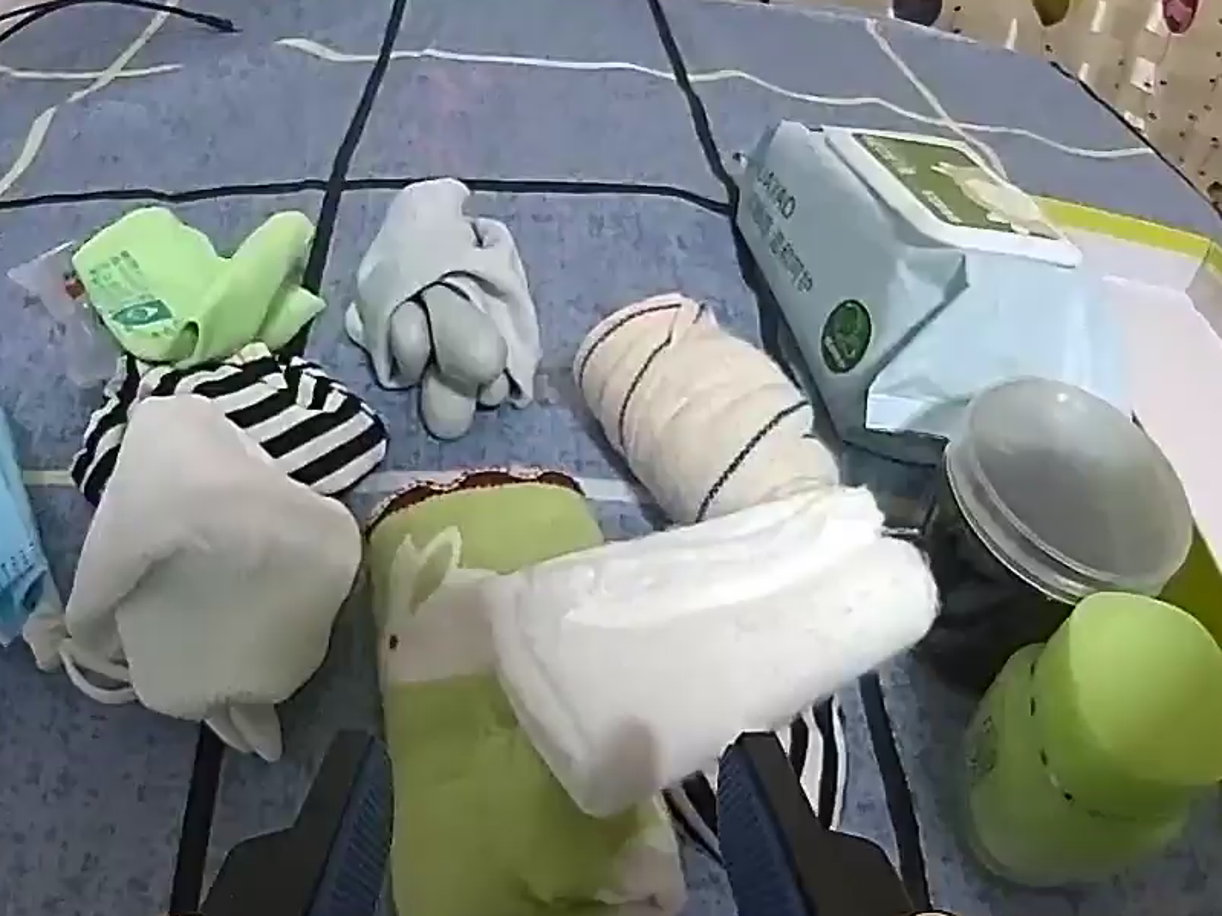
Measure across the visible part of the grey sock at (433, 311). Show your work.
Real size ≈ 5.5 cm
Endpoints: (357, 347), (525, 269)
Apparent size = √((525 − 357)² + (347 − 269)²) = 185 px
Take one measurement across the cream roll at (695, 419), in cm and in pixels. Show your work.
Real size ≈ 4.9 cm
Endpoints: (630, 471), (773, 359)
Apparent size = √((773 − 630)² + (471 − 359)²) = 182 px
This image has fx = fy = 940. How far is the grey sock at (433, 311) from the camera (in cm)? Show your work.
Depth = focal length × real size ÷ apparent size = 940 × 5.5 ÷ 185 = 27.9 cm
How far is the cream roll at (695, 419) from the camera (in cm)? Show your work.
Depth = focal length × real size ÷ apparent size = 940 × 4.9 ÷ 182 = 25.3 cm
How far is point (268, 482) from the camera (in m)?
0.204
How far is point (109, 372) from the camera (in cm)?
25.1
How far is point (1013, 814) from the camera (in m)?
0.182
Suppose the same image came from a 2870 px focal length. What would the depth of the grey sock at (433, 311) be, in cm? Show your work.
Depth = focal length × real size ÷ apparent size = 2870 × 5.5 ÷ 185 = 85.3 cm
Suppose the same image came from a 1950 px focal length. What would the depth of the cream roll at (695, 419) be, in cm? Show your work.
Depth = focal length × real size ÷ apparent size = 1950 × 4.9 ÷ 182 = 52.5 cm
